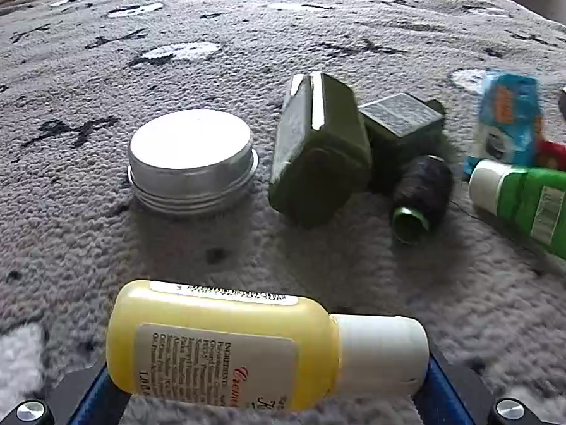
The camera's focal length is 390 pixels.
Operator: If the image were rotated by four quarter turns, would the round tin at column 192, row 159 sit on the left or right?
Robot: Left
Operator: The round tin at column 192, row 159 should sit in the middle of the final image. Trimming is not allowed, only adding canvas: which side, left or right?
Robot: Left
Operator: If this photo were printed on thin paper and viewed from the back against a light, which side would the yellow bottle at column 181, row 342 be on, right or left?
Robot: Right
